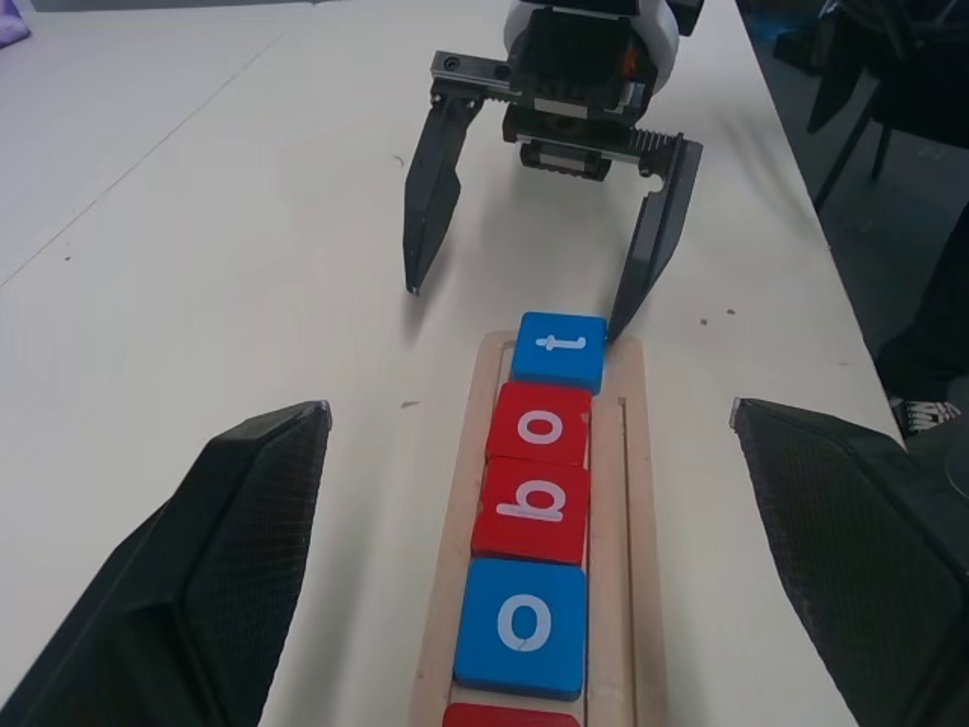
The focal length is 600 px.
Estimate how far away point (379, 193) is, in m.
0.32
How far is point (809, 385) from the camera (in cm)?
20.7
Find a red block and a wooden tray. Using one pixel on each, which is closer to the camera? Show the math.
Red block: at (533, 514), depth ≈ 16.8 cm
Wooden tray: at (624, 695), depth ≈ 14.1 cm
Depths: 14.1 < 16.8
Closer: wooden tray
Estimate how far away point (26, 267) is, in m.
0.30
